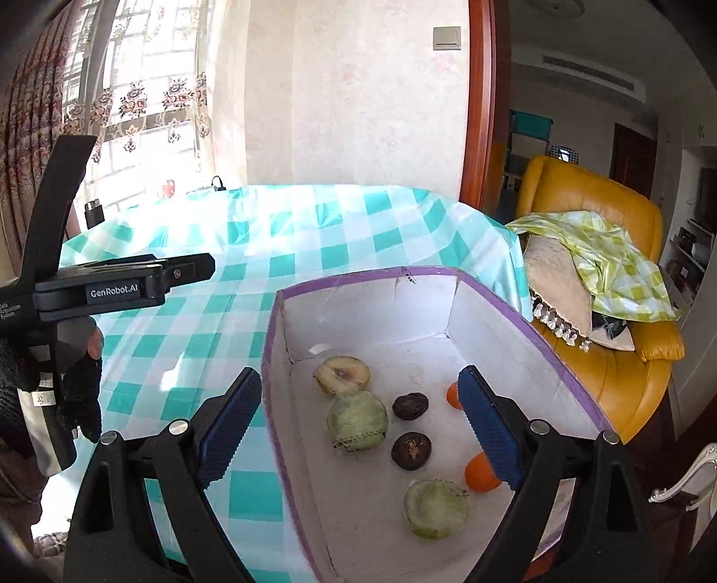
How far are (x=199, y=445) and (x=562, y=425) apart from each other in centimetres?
28.6

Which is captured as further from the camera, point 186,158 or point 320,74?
point 186,158

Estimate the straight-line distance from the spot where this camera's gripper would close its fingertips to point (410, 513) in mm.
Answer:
151

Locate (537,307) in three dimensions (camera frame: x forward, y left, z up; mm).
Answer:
(705, -530, -29)

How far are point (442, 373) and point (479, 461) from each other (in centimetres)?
14.4

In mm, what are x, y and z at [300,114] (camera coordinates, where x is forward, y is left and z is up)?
(951, 246, 762)

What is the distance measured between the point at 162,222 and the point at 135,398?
1.496 ft

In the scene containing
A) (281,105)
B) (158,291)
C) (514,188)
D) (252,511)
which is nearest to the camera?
(158,291)

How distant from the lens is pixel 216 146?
3.413ft

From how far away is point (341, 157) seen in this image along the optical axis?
3.066ft

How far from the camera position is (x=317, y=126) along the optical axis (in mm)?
931

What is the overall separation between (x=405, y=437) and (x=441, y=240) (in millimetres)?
342

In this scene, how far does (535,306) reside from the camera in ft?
2.35

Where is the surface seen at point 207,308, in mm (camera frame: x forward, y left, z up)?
(451, 278, -19)

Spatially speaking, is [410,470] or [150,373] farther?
[150,373]

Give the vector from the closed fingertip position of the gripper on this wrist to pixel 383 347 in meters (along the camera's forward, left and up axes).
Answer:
(0.254, -0.032, -0.033)

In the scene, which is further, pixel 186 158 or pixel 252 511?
pixel 186 158

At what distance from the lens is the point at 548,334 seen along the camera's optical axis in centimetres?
69.8

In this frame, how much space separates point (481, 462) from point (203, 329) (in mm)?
432

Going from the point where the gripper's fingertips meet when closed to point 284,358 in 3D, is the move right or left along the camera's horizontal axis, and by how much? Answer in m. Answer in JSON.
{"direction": "left", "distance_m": 0.084}

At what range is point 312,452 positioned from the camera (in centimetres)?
25.2

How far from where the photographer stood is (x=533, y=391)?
0.24 meters

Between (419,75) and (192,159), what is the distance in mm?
1307

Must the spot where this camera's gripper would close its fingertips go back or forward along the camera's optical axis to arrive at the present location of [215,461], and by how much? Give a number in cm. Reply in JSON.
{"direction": "back", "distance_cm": 6.5}

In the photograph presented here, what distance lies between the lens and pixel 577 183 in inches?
34.93

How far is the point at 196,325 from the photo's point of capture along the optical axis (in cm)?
41.2

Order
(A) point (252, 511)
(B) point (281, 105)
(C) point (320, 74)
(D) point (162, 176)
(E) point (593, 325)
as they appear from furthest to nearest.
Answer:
1. (D) point (162, 176)
2. (B) point (281, 105)
3. (C) point (320, 74)
4. (E) point (593, 325)
5. (A) point (252, 511)
